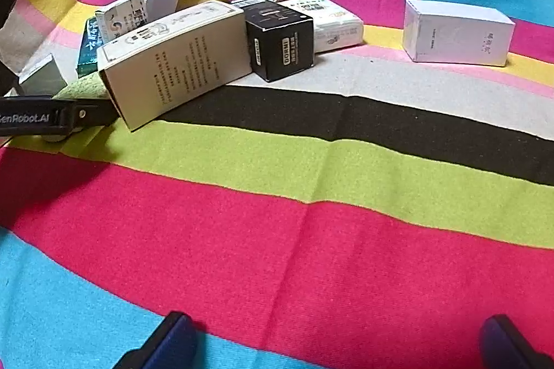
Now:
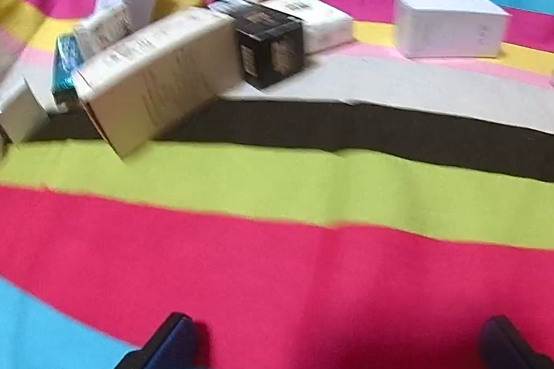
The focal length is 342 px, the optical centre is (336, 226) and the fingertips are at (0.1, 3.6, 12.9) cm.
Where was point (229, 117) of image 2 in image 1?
[234, 103]
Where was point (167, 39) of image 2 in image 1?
[182, 26]
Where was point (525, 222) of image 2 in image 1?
[510, 219]
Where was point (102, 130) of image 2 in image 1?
[117, 104]
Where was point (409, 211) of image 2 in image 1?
[391, 197]
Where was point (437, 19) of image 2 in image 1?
[444, 25]
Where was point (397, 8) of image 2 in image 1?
[408, 14]
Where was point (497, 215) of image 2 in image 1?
[482, 210]
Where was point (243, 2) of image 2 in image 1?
[262, 0]
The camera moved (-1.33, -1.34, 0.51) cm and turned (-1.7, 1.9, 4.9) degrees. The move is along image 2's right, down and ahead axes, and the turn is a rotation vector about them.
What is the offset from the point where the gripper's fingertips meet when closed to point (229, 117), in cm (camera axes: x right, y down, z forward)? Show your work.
Same point in image 1: (234, 103)
Lens distortion: too large to triangulate
Depth ≈ 20.1 cm
Right of the camera ≈ -6.8 cm
Down from the camera ≈ -6.9 cm
From the fingertips = (right, down, depth) - fingertips = (-6.8, -6.9, 20.1) - (0.1, 3.6, 12.9) = (-6.9, -10.5, 7.2) cm
Between the fingers? no
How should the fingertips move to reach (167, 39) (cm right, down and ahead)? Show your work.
Same point in image 1: (182, 26)
Lens distortion: too large to triangulate
Depth ≈ 16.8 cm
Right of the camera ≈ -10.4 cm
Down from the camera ≈ -11.5 cm
From the fingertips = (right, down, depth) - fingertips = (-10.4, -11.5, 16.8) - (0.1, 3.6, 12.9) = (-10.5, -15.1, 3.9) cm
Between the fingers? no
